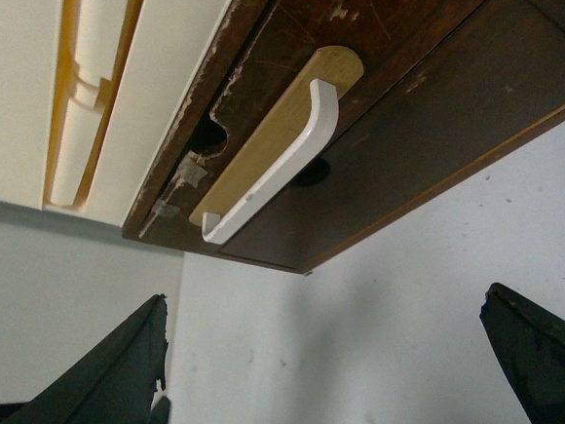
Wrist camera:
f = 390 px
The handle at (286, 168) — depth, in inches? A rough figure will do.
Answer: Approximately 9in.
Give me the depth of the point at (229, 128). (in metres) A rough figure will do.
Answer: Approximately 0.24m.
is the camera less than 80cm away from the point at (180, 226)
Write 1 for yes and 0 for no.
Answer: 1
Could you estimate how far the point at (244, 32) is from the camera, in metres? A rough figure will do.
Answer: Approximately 0.18m.
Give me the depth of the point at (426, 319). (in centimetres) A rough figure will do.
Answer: Approximately 30cm.
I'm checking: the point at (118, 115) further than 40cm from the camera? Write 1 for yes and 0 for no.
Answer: 0
